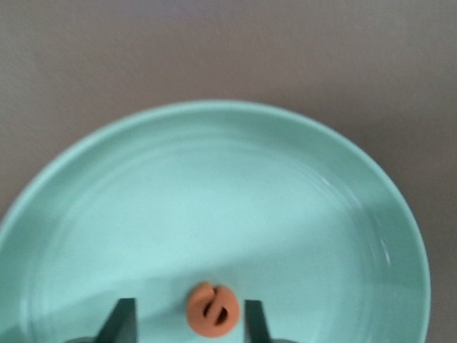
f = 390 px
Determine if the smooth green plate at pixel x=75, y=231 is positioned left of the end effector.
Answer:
yes
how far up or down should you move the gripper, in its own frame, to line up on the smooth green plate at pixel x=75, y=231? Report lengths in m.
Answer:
0.038 m up
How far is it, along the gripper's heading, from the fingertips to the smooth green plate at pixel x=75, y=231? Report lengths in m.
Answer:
0.008 m
